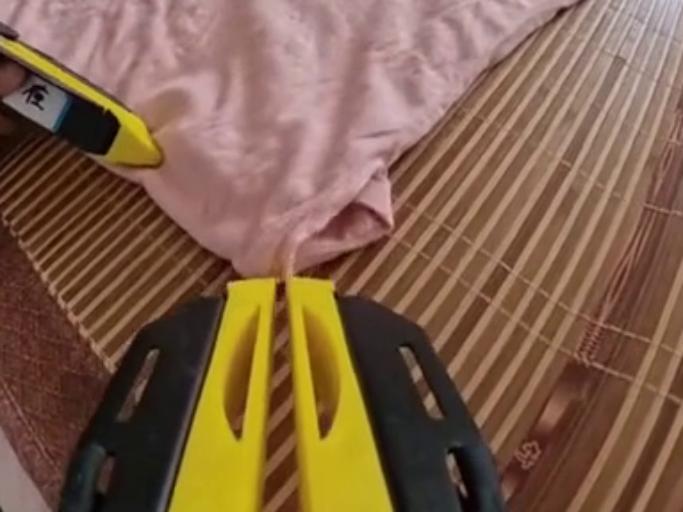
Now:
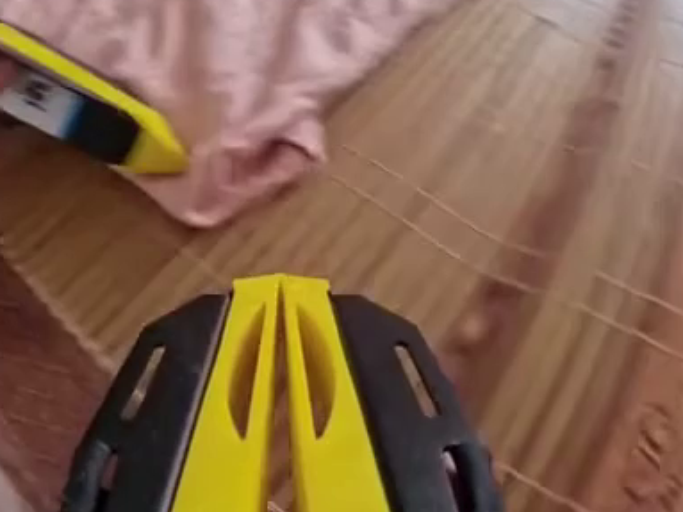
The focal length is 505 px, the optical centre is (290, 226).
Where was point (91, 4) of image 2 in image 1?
[152, 54]
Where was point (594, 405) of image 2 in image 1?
[671, 499]
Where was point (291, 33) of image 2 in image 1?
[360, 83]
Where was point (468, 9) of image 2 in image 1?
[539, 49]
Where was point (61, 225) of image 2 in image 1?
[123, 298]
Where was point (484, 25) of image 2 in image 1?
[557, 68]
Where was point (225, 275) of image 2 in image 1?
hidden
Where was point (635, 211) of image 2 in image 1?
out of view
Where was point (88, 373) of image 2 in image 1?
hidden
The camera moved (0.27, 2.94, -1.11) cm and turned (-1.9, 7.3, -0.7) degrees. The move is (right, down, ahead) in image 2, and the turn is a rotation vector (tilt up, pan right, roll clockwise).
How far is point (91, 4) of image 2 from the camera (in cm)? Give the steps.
In image 1: (152, 54)
Lens distortion: too large to triangulate
Estimated depth ≈ 34.6 cm
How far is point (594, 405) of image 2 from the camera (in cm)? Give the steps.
In image 1: (671, 499)
Lens distortion: too large to triangulate
Estimated depth ≈ 18.0 cm
